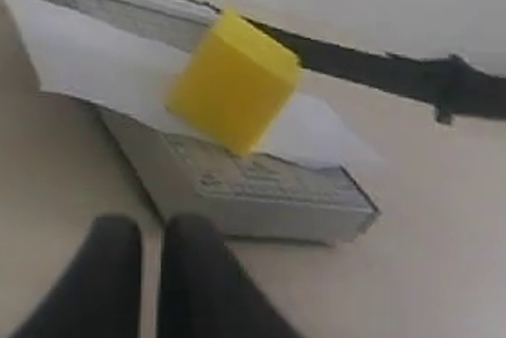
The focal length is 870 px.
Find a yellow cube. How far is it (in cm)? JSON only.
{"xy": [241, 75], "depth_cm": 54.3}
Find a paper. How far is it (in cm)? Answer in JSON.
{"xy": [87, 60], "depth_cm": 55.3}
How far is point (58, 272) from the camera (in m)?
0.440
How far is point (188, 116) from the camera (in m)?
0.562
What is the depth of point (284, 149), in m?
0.606
